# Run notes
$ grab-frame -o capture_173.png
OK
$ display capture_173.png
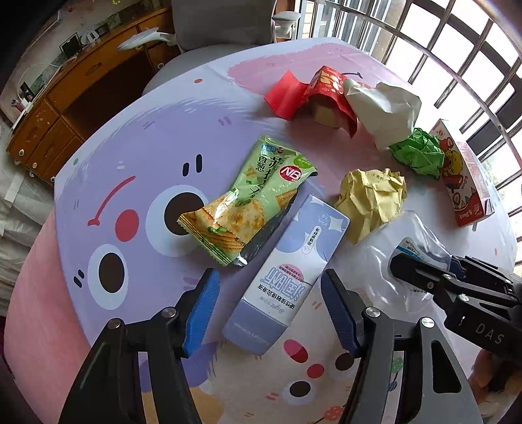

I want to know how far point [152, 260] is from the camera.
It's 16.2 centimeters away.
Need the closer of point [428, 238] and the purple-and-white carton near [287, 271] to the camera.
Going with the purple-and-white carton near [287, 271].
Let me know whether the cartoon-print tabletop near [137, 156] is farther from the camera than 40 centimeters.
no
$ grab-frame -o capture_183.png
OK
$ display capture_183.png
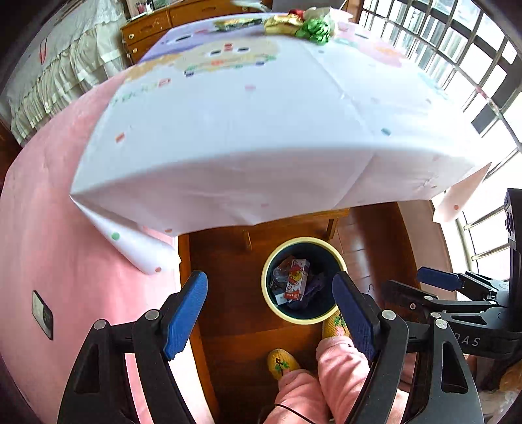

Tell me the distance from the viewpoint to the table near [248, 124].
The table near [248, 124] sits about 17.3 centimeters away.
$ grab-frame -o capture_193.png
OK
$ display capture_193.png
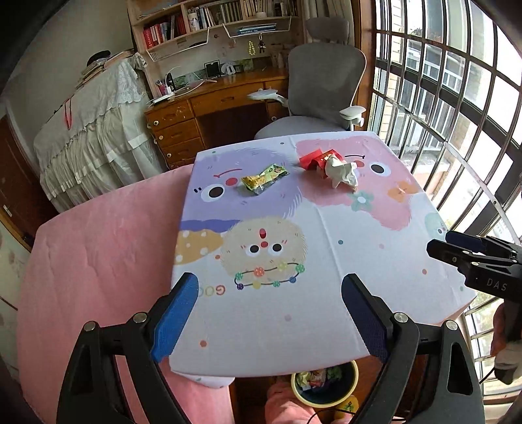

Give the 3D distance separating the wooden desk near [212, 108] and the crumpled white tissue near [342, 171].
Around 111.4 centimeters, point to point.
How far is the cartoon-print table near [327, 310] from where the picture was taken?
It's roughly 32.4 centimeters from the lens.
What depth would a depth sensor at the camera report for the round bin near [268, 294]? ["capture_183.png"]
I'd say 52.8 centimeters.
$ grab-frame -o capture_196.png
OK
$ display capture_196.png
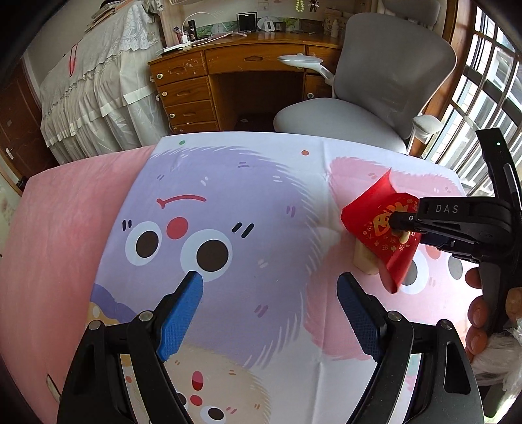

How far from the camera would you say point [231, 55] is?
Looks like 70.6 centimeters.
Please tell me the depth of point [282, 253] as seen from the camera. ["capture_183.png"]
Roughly 59.9 centimeters.
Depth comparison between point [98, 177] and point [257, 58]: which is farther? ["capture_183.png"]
It's point [257, 58].
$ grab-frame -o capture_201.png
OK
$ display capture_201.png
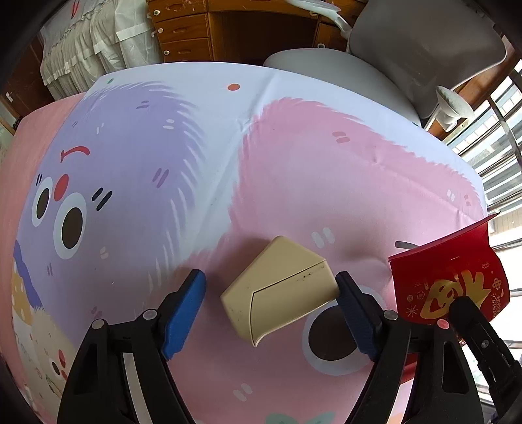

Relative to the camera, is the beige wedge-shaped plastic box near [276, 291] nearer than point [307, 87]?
yes
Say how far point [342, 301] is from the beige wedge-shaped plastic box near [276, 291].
It comes to 3.7 centimeters.
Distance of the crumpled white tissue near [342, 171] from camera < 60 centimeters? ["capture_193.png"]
yes
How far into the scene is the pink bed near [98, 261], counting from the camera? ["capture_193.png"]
Approximately 60.7 centimeters.
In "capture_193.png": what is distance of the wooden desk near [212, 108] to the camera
That's 115.6 centimeters.
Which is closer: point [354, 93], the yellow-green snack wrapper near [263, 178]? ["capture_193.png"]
The yellow-green snack wrapper near [263, 178], by the look of it.
